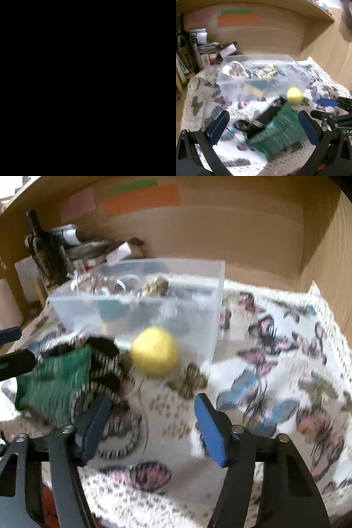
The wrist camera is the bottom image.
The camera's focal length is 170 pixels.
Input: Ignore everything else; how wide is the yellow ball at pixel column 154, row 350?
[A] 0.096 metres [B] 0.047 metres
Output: B
